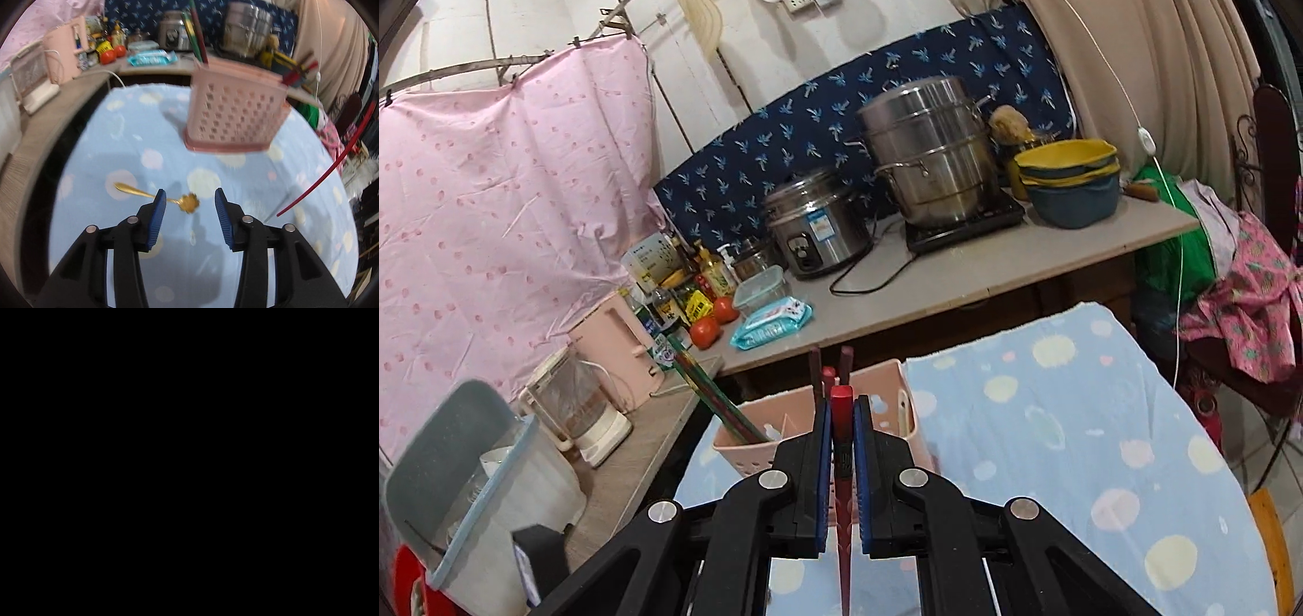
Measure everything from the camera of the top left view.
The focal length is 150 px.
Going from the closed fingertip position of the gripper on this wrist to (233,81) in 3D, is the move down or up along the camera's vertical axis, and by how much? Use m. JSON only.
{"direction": "up", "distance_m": 0.124}

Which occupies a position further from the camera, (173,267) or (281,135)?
(281,135)

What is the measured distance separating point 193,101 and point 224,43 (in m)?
0.684

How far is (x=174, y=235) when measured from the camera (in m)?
0.163

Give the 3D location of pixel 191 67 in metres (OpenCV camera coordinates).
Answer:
(0.004, -0.340, 0.503)

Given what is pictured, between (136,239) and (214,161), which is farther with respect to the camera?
(214,161)

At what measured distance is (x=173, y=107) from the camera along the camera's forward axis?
32.9 cm

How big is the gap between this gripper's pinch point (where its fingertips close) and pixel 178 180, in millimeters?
83

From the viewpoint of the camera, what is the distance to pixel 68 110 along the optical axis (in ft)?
0.776

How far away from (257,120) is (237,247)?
20.2 centimetres

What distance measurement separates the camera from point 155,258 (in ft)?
0.459

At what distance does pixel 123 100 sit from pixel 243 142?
0.996ft

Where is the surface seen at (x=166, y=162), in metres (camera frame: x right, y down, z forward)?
(-0.037, 0.014, 0.229)

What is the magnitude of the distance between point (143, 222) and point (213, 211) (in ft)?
0.440

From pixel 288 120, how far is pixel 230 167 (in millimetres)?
327

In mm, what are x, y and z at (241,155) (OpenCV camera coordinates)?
(98, 3, 262)

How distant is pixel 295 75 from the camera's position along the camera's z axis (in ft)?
0.475

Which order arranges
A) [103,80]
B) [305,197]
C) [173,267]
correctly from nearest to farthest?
1. [173,267]
2. [305,197]
3. [103,80]

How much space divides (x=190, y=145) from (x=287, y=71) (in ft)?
2.311

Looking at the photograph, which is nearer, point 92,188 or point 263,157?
point 92,188

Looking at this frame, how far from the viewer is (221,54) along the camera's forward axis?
2.024 ft

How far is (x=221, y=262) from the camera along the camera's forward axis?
0.474 ft

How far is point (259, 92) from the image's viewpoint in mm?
172

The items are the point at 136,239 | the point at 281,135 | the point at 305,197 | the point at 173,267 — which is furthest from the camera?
the point at 281,135

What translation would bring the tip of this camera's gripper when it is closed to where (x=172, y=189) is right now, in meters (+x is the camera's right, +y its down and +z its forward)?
(-0.025, 0.016, 0.071)

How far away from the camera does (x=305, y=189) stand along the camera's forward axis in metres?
0.223

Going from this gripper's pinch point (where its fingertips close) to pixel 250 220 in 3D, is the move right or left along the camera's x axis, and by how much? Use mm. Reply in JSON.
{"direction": "right", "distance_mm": 35}
